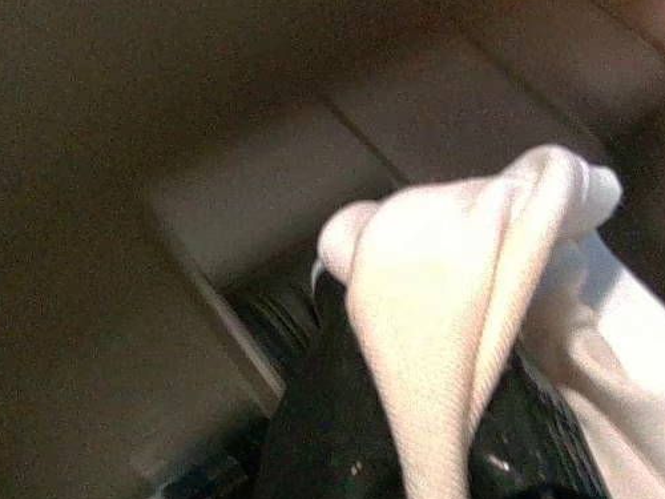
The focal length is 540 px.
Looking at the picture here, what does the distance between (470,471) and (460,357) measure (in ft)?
0.039

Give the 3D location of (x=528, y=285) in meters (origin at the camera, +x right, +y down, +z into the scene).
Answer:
(0.024, 0.004, 0.065)

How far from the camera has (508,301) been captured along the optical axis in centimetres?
6.3

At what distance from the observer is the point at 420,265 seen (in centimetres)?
6.7

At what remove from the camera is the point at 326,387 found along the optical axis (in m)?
0.064

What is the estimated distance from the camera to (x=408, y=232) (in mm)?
73

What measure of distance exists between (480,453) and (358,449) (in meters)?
0.013

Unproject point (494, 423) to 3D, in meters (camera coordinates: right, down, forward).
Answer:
(0.018, 0.019, 0.059)

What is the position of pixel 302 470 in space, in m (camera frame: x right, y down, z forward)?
(-0.003, 0.024, 0.060)

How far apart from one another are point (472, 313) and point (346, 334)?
0.053 ft

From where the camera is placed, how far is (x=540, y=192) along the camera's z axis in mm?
73

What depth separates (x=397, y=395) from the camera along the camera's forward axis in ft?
0.199

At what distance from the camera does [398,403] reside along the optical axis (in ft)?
0.198

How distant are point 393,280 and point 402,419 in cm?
1.7

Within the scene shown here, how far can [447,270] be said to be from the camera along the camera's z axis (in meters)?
0.064

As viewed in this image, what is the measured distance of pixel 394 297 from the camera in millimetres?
66
